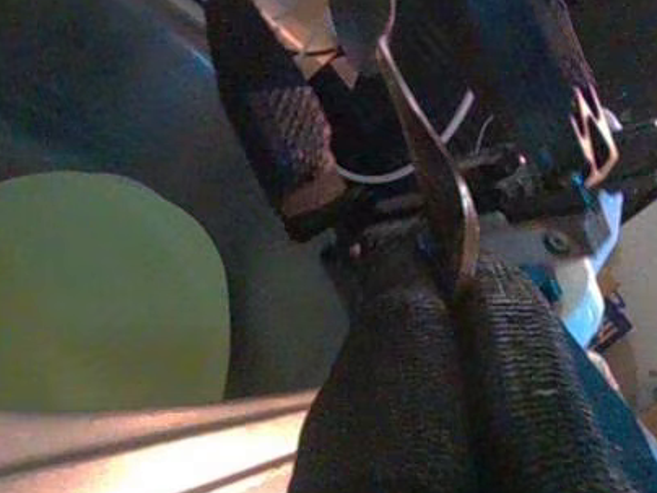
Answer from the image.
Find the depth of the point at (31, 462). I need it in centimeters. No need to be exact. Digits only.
18
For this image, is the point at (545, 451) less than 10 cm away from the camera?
Yep
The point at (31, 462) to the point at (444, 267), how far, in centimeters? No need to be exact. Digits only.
14
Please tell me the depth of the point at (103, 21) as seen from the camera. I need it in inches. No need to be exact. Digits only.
20
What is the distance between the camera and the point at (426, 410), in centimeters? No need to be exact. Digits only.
6
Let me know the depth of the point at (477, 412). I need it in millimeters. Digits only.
64
